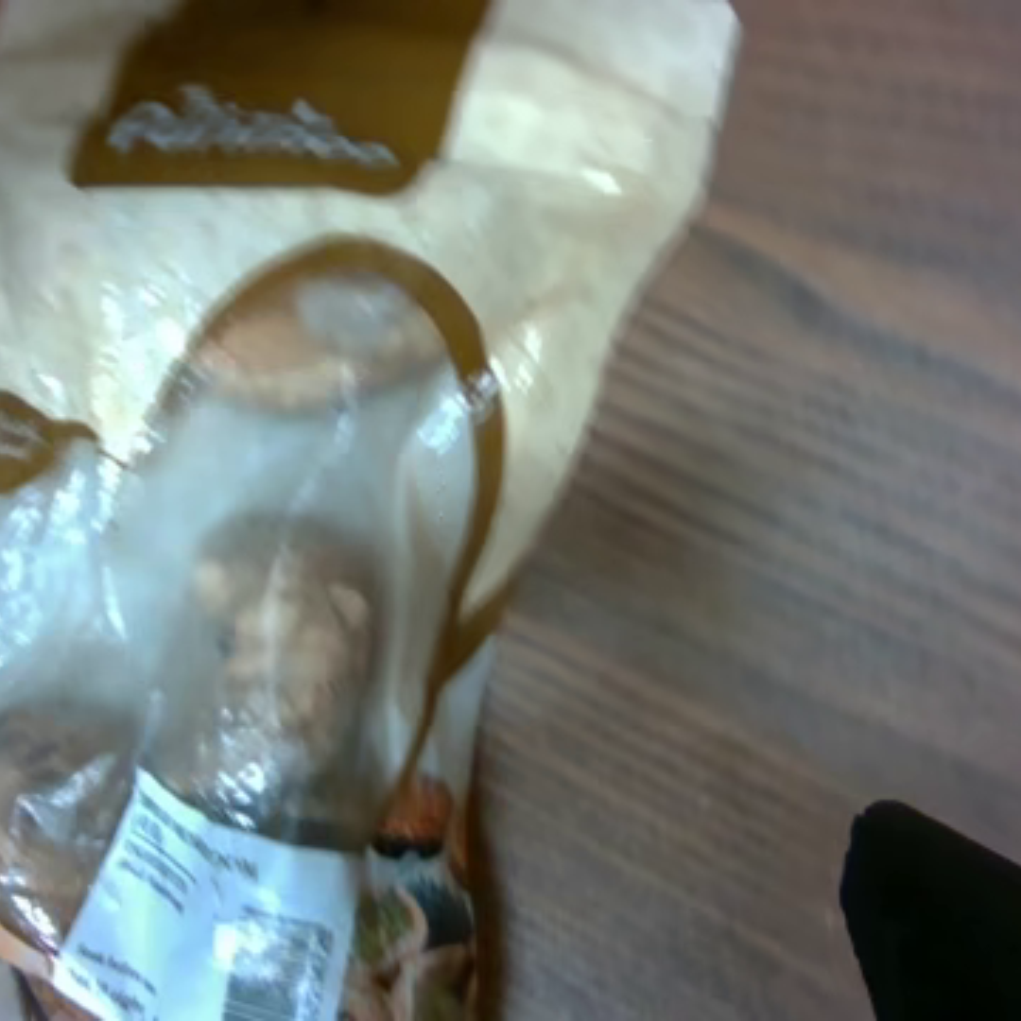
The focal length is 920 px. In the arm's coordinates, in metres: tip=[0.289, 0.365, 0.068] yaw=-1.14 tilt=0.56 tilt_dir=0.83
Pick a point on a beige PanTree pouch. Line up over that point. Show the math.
Beige PanTree pouch: at (319, 211)
Going straight down, the gripper lands at: (508, 729)
Gap right in the picture ≈ -0.027 m
Gap up in the picture ≈ 0.088 m
Picture right, in the arm's axes = (cos(yaw), sin(yaw)) = (cos(-1.14), sin(-1.14)) = (0.418, -0.909)
Picture up, in the arm's axes = (-sin(yaw), cos(yaw)) = (0.909, 0.418)
Move = gap right × picture right + gap up × picture up = -0.027 × (0.418, -0.909) + 0.088 × (0.909, 0.418) = (0.069, 0.061) m
Target = tip + move = (0.289, 0.365) + (0.069, 0.061) = (0.358, 0.426) m
Distance to move = √(0.069² + 0.061²) = 0.092 m
Lined up before moving (within 0.02 m)? 0.092 ≥ 0.02, so no
